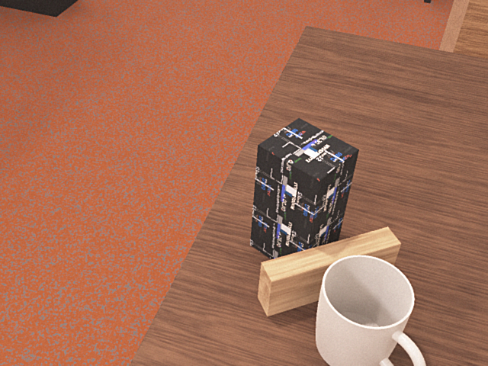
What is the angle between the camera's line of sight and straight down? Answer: 48 deg
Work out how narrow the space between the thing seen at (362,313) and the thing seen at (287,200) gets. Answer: 0.05 m
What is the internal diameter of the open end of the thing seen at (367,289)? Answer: 0.08 m
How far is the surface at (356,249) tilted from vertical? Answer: 90 deg
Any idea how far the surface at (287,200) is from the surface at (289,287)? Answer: 0.09 m
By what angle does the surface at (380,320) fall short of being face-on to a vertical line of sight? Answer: 83 deg
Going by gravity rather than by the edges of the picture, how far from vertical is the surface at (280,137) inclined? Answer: 90 deg
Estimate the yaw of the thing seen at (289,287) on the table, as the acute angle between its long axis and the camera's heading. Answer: 66 deg
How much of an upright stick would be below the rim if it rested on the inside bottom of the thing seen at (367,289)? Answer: 0.08 m
